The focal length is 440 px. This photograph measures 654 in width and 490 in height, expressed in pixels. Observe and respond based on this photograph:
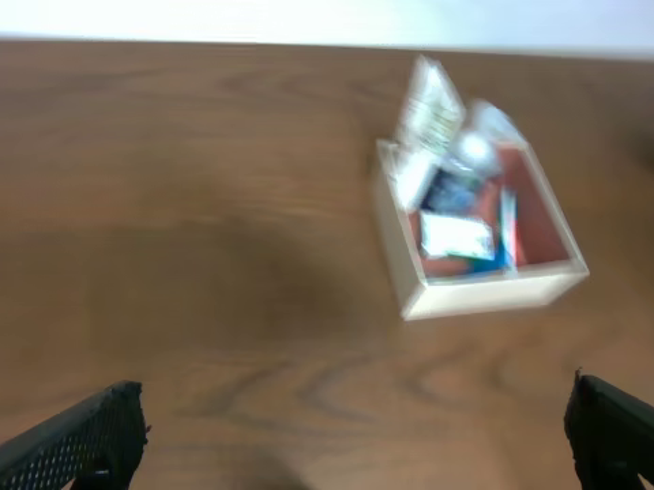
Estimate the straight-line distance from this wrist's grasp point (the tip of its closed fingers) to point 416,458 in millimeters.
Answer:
399

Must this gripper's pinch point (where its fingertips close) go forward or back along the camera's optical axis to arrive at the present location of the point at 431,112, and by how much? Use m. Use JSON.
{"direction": "forward", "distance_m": 0.331}

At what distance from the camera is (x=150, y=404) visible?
44.5cm

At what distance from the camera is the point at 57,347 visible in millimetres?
466

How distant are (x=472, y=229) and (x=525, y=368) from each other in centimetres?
17.6

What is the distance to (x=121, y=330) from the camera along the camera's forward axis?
1.576 ft

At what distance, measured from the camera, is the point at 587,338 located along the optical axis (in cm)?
52.1

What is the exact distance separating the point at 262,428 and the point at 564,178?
1.794ft

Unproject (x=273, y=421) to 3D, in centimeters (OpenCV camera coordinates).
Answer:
(-5.4, 17.7, 44.6)

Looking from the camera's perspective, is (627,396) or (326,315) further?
(326,315)

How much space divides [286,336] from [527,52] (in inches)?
27.05

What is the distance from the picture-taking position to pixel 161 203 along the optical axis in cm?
56.5

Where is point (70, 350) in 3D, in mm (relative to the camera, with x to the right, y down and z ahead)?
(-265, 109, 466)

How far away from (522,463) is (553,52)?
0.72 m

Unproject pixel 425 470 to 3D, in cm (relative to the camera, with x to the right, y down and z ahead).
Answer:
(9.9, 22.5, 43.5)

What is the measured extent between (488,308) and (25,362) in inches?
19.95

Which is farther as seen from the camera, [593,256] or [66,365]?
[593,256]

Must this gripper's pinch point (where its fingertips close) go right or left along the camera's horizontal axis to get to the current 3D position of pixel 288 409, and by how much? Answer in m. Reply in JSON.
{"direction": "left", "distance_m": 0.043}

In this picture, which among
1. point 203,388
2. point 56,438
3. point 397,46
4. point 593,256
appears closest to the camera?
point 56,438

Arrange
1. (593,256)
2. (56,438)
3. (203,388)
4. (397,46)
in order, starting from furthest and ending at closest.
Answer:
(397,46), (593,256), (203,388), (56,438)

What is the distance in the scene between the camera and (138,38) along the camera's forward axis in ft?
2.30

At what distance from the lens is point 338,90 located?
69.6 cm

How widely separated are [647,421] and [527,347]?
48.5 centimetres

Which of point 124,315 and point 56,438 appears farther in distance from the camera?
point 124,315

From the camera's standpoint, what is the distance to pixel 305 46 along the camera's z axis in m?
0.74

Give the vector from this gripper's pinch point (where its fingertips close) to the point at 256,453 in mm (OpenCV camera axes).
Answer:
(-71, 169, 335)

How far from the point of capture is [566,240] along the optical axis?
487 mm
